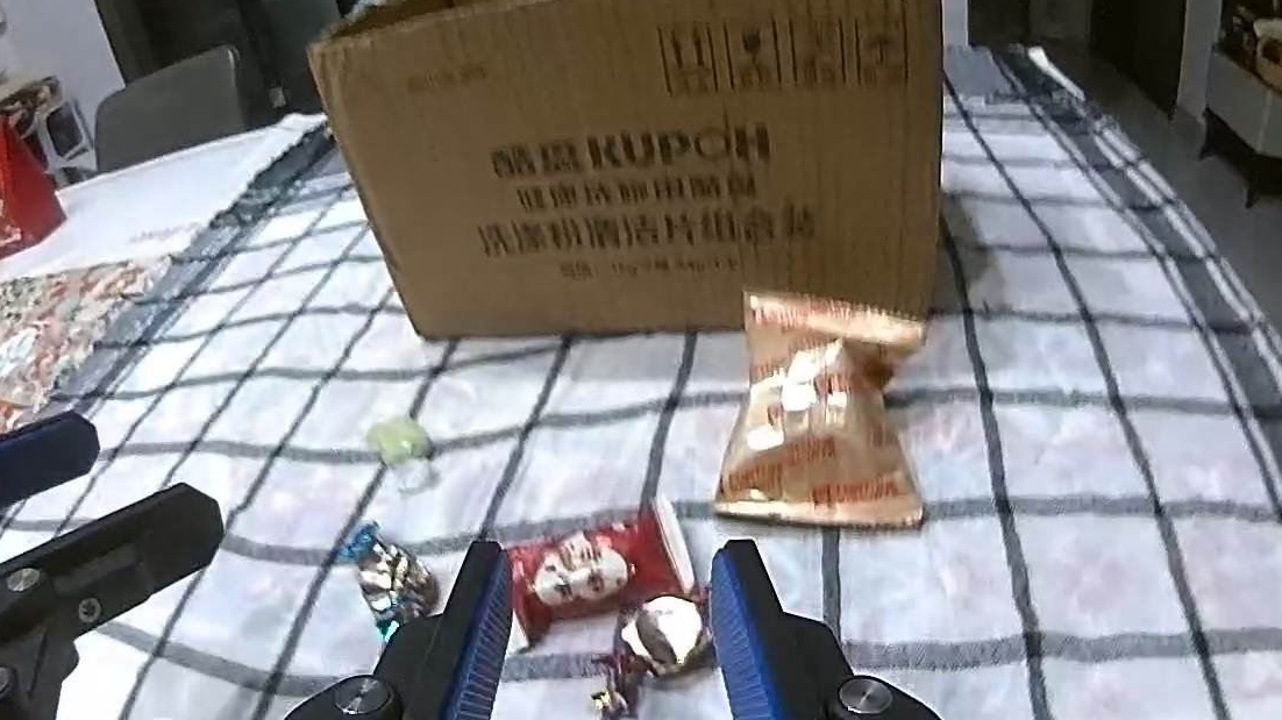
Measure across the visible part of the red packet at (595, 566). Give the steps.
Actual size ≈ 2.5 cm
Edge pixels: (584, 528), (609, 610)
Size in pixels = √((609 − 584)² + (610 − 528)²) = 86 px
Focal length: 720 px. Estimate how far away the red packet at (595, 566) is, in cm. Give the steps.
Distance from the camera = focal length × actual size / size in pixels = 720 × 2.5 / 86 = 20.9 cm
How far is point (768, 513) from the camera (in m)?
0.22
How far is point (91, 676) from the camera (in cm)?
20.8
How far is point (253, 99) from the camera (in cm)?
80.1
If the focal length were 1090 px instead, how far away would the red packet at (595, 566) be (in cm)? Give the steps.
Distance from the camera = focal length × actual size / size in pixels = 1090 × 2.5 / 86 = 31.7 cm
